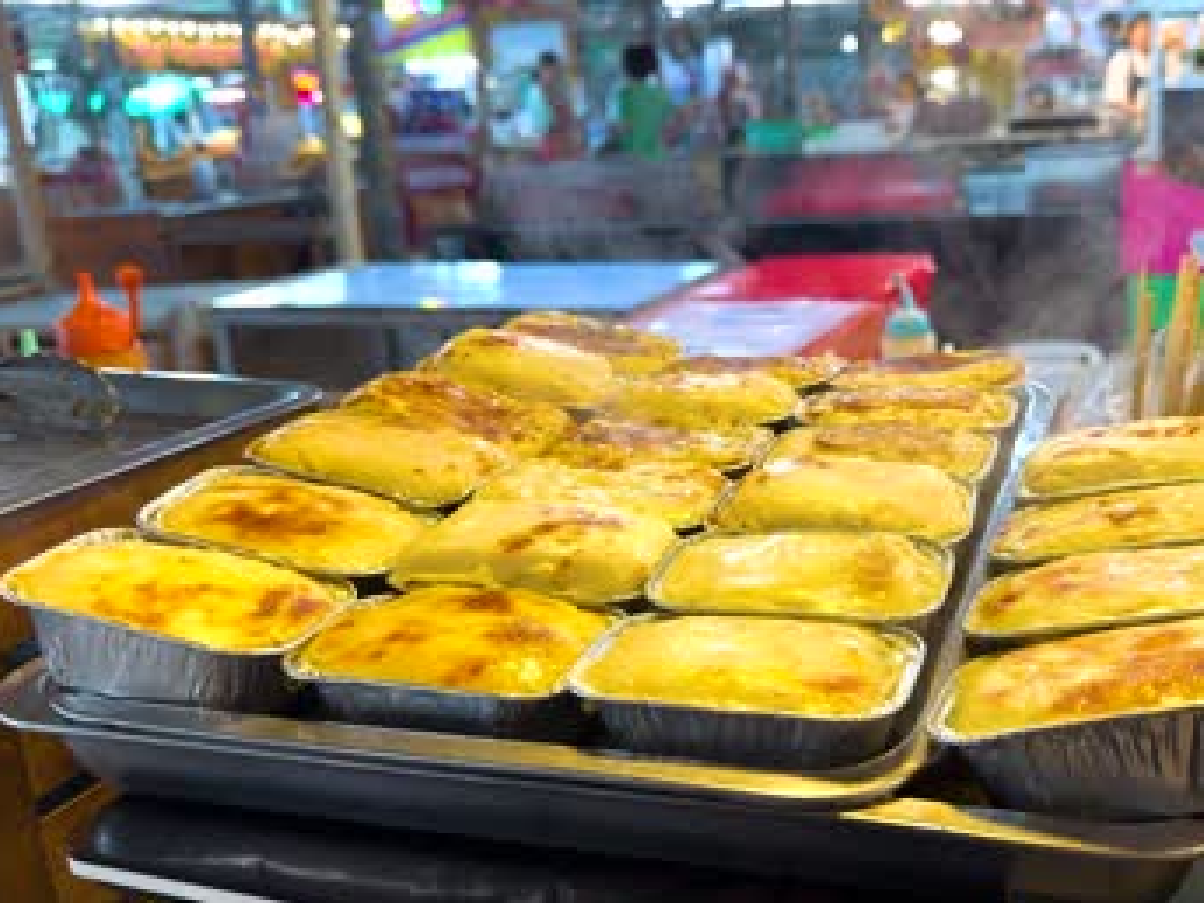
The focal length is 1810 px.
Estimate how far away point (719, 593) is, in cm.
168.5
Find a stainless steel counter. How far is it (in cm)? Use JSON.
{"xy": [414, 313], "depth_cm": 329.8}
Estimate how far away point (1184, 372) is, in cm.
209.4
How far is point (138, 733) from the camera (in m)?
1.630
